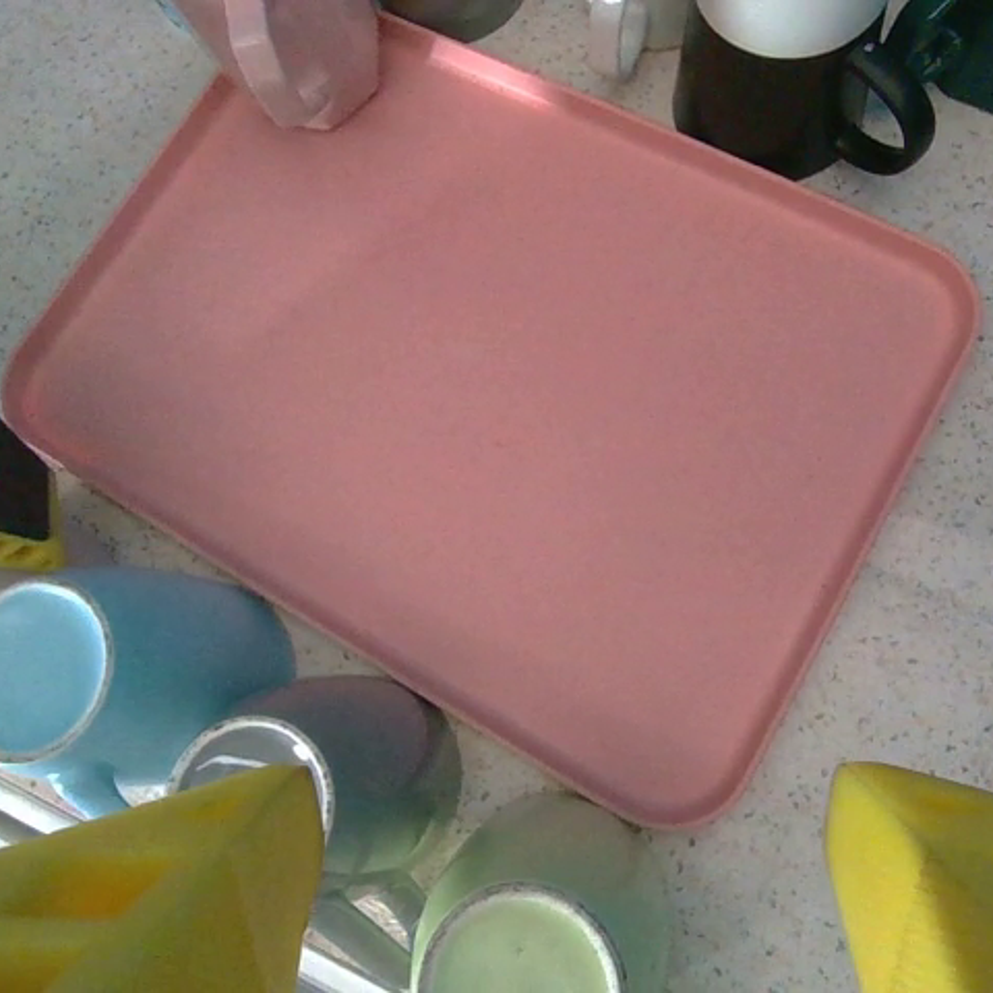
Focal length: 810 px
Going from the top of the image toward the bottom, which do you get to later: the dark mug located at (778,73) or the small blue mug located at (85,673)?
The small blue mug

After turning the picture upside down, would the dark mug located at (778,73) end up nearer the top edge than the green mug located at (549,905)?
No

If the gripper swept sideways toward the dark mug located at (778,73), which of its sides, left or right, would the gripper reach last, as seen from the camera?
Right

If a detector's box slid from the dark mug located at (778,73) onto the small blue mug located at (85,673) by mistake, did it slide right or left?
Left

If the photo were cut along a vertical line running between the green mug located at (549,905) and the small blue mug located at (85,673), which piece would hold the green mug located at (549,905), the right or left one?
Right

